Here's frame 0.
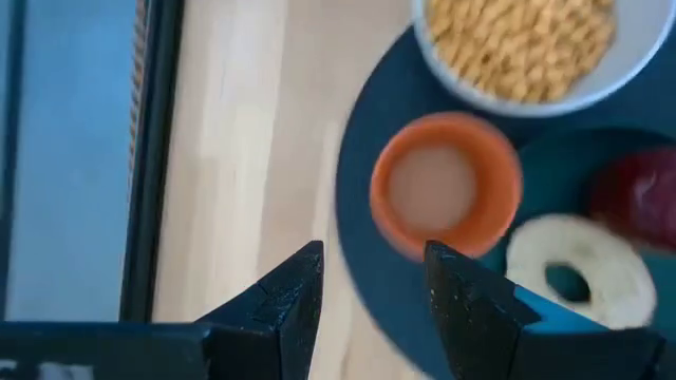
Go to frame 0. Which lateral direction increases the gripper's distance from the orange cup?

left

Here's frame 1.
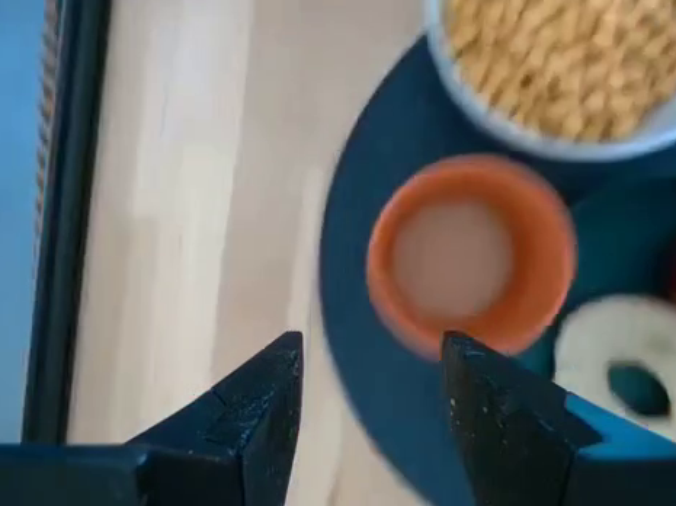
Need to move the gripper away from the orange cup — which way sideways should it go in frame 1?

left

